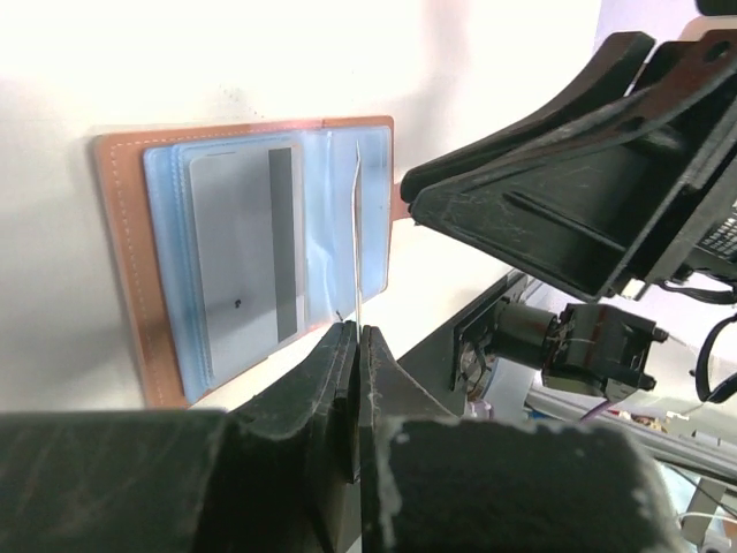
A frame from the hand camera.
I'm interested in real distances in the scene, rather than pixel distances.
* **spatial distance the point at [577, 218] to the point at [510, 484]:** 16.9 centimeters
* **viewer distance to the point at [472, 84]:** 32.3 centimeters
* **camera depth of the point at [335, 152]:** 21.4 centimeters
